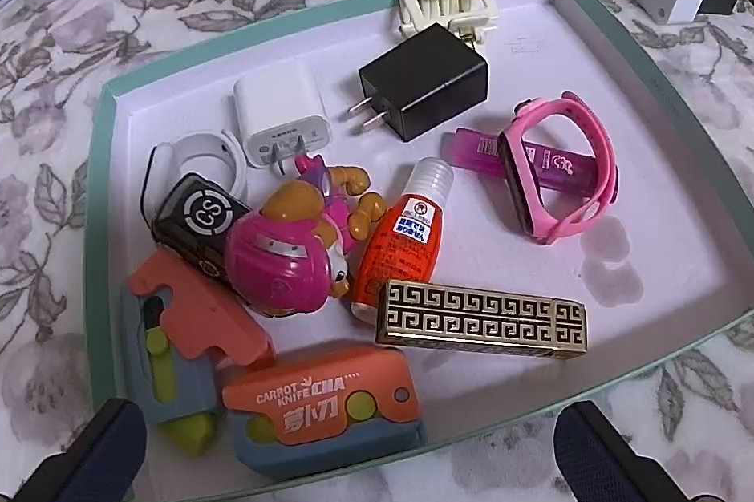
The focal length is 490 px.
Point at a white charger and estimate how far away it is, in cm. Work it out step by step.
Pixel: (277, 115)
Edge pixels: (239, 131), (322, 103)
Span in pixels = sqrt((322 - 239)^2 + (131 - 103)^2) = 88 px
Actual span ≈ 4.0 cm
Depth = focal length * actual span / span in pixels = 490 * 4.0 / 88 = 22.3 cm
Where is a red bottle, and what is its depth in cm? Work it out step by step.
Pixel: (406, 243)
Edge pixels: (375, 229), (438, 254)
Span in pixels = sqrt((438 - 375)^2 + (254 - 229)^2) = 68 px
Actual span ≈ 2.6 cm
Depth = focal length * actual span / span in pixels = 490 * 2.6 / 68 = 18.7 cm
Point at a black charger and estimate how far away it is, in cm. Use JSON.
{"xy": [426, 91], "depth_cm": 21.1}
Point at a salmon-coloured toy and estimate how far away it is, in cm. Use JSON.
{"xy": [193, 311], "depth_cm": 18.9}
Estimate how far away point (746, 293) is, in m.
0.172
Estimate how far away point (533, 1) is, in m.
0.266
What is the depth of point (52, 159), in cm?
27.3
